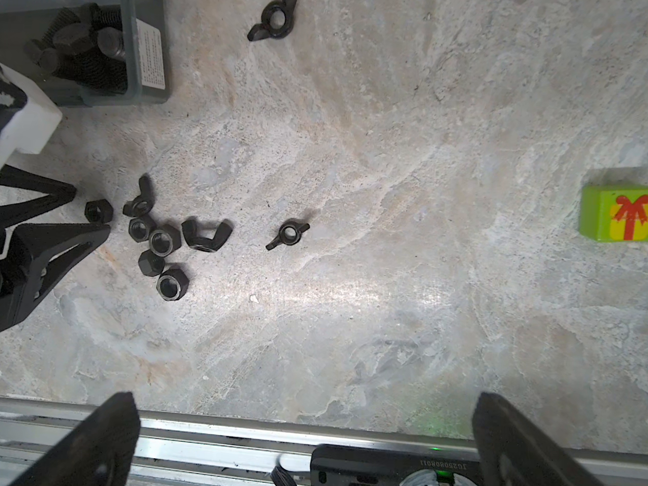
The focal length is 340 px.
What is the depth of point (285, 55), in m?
0.235
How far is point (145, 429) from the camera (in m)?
0.321
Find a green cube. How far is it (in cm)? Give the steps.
Pixel: (620, 208)
Opposite edges: (620, 184), (620, 241)
Apparent span = 241 − 184 = 57 px
Physical span ≈ 3.1 cm
Distance = focal length × physical span / apparent span = 340 × 3.1 / 57 = 18.5 cm
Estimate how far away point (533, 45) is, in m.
0.207
